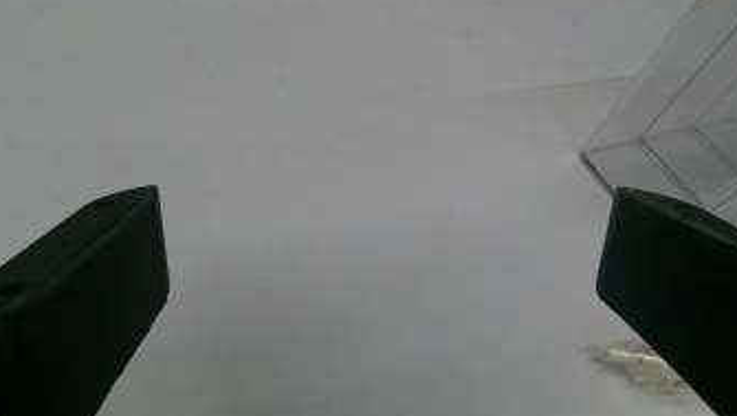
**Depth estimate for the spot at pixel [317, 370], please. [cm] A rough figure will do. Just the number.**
16

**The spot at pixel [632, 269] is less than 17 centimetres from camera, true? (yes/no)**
Yes.

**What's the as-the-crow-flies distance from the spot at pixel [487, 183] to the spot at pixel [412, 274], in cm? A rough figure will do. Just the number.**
6

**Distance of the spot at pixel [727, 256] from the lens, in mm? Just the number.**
75

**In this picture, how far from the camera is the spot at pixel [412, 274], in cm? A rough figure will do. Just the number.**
18

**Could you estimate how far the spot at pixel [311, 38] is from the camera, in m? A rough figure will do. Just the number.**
0.26

